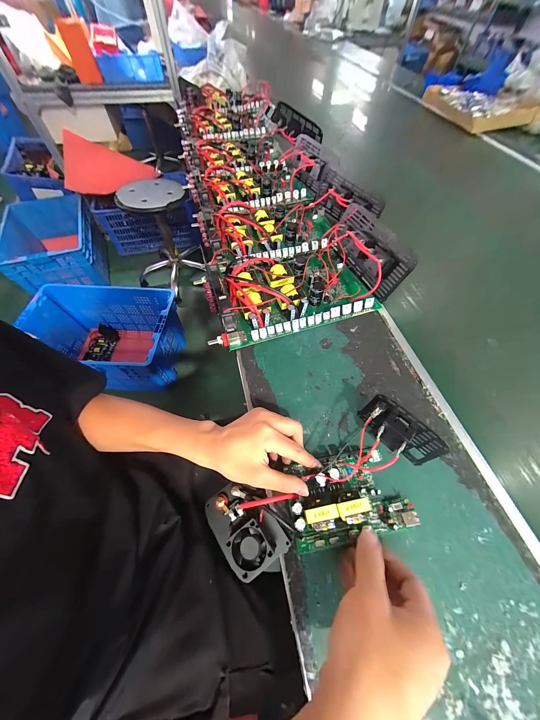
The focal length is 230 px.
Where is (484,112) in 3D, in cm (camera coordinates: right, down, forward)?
(73.3, -84.4, 79.4)

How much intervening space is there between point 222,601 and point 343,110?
1799 millimetres

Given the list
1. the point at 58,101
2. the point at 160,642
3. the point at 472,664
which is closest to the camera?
the point at 472,664

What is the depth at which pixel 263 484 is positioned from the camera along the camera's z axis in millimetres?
268

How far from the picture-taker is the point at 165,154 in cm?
205.6

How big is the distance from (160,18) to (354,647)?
2.103 meters

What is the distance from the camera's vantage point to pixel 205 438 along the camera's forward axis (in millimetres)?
290

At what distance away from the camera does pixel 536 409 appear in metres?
0.810

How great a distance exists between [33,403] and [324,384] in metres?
0.353

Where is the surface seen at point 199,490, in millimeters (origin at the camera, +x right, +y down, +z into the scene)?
(-137, 254, 452)

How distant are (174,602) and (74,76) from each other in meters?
1.956

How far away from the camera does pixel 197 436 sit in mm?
292

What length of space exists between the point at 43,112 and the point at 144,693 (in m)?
1.985

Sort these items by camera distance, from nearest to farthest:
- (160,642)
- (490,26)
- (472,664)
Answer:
(472,664) → (160,642) → (490,26)

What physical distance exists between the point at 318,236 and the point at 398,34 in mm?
1981

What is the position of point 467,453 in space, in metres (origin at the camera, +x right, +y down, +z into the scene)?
(0.265, 0.125, 0.312)

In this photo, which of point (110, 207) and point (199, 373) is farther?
point (110, 207)

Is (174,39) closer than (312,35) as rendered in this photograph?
Yes

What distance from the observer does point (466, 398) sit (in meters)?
0.927

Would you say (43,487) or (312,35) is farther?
(312,35)

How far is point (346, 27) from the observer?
4.243 feet

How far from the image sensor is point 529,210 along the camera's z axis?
91.3 centimetres

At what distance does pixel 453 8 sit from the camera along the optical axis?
144.3 centimetres
